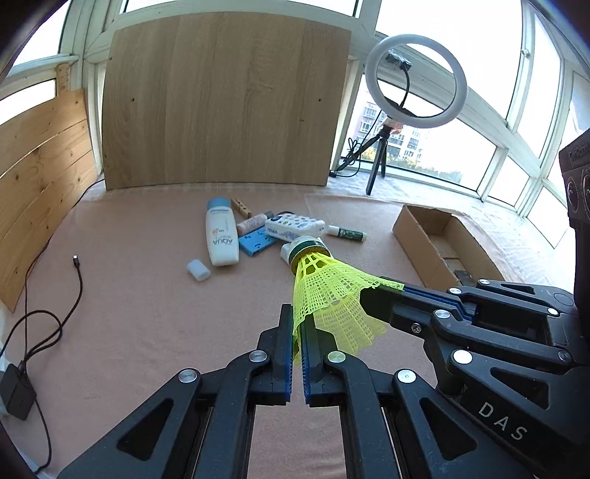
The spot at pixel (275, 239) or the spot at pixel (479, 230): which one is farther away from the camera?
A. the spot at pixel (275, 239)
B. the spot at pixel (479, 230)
B.
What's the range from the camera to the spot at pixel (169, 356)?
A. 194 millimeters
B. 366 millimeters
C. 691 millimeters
A.
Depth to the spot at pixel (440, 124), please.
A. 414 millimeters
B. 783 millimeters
A.
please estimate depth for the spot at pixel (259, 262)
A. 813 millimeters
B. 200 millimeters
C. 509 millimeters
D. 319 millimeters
D.
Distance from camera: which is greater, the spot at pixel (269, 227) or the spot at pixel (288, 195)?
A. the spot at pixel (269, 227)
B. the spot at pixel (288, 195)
B.
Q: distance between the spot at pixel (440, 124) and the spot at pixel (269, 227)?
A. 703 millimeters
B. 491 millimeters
B.
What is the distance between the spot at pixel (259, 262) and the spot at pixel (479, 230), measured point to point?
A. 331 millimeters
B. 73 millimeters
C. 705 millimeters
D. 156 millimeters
C.
